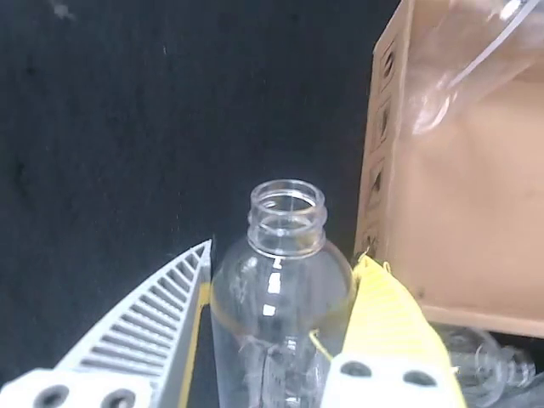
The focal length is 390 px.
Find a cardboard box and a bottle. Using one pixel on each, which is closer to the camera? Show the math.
Cardboard box: pixel (452, 200), depth ~ 23.3 cm
Bottle: pixel (282, 284), depth ~ 10.7 cm
Depths: 10.7 < 23.3
Answer: bottle
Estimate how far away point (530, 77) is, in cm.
24.9
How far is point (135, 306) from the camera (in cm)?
9.8
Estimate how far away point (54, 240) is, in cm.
21.1
